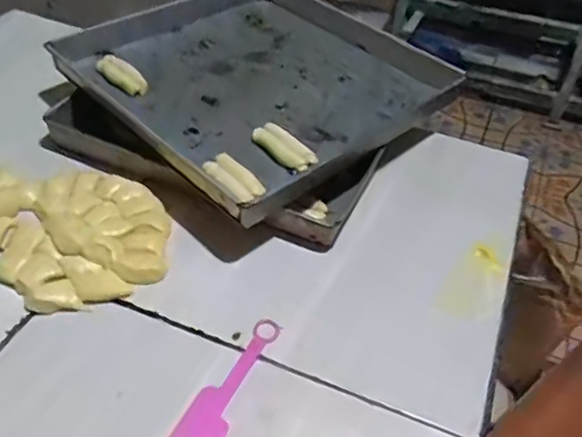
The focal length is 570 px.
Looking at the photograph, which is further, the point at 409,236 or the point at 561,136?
the point at 561,136

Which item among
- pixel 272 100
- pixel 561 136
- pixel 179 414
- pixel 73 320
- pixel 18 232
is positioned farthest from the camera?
pixel 561 136

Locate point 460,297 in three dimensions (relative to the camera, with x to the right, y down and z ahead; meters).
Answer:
(0.221, 0.102, 0.744)

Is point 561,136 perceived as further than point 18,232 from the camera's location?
Yes

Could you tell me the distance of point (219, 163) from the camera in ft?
2.41

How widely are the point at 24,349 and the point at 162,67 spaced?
0.52 m

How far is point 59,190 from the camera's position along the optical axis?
0.77 m

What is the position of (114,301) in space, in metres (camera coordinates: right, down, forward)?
(-0.201, 0.094, 0.654)

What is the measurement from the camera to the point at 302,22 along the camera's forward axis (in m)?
1.04

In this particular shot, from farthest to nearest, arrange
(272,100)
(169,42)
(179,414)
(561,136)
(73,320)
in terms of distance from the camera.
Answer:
1. (561,136)
2. (169,42)
3. (272,100)
4. (73,320)
5. (179,414)

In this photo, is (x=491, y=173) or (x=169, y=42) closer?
(x=491, y=173)

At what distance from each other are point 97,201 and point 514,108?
240.8 centimetres

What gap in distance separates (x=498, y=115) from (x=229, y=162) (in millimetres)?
2280

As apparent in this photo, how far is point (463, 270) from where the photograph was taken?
73.4 cm

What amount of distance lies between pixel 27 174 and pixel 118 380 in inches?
14.93

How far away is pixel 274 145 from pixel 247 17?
0.41m

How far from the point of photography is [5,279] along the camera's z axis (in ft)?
2.15

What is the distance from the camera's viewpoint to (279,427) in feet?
1.82

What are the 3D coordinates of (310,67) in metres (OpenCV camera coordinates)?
(0.036, -0.271, 1.033)

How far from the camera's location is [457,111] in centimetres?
264.6

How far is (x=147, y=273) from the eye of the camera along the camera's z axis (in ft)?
2.21

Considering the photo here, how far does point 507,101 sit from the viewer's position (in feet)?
8.89

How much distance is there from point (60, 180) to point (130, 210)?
12.7 centimetres
